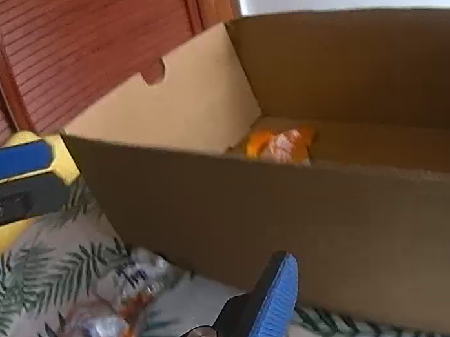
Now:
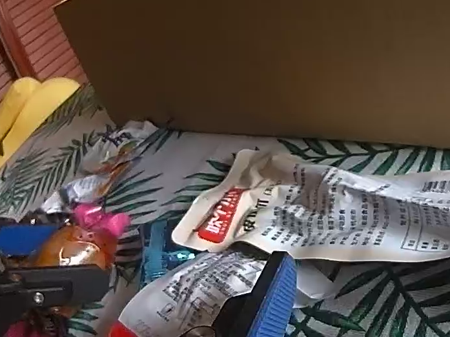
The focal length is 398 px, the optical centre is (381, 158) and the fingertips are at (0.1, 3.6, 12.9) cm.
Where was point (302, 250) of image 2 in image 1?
out of view
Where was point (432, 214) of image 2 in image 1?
out of view
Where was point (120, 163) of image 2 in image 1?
[139, 306]
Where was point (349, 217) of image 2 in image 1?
out of view
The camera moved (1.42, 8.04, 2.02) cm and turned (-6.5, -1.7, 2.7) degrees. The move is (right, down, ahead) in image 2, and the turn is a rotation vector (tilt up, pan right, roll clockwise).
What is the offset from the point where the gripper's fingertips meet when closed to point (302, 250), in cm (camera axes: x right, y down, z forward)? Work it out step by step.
Same point in image 1: out of view, so can't triangulate
Estimated depth ≈ 15.0 cm
Right of the camera ≈ -3.1 cm
Down from the camera ≈ 3.6 cm
From the fingertips = (right, down, depth) - fingertips = (-3.1, 3.6, 15.0) - (0.1, 3.6, 12.9) = (-3.2, 0.0, 2.1) cm
Between the fingers? no
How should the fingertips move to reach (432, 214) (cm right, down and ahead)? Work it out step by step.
Same point in image 1: out of view, so can't triangulate
Estimated depth ≈ 14.7 cm
Right of the camera = (x - centre x) * depth / focal length = (432 - 381) * 14.7 / 398 = 1.9 cm
Down from the camera = (y - centre y) * depth / focal length = (214 - 158) * 14.7 / 398 = 2.1 cm
From the fingertips = (right, down, depth) - fingertips = (1.9, 2.1, 14.7) - (0.1, 3.6, 12.9) = (1.8, -1.5, 1.8) cm
Between the fingers? no
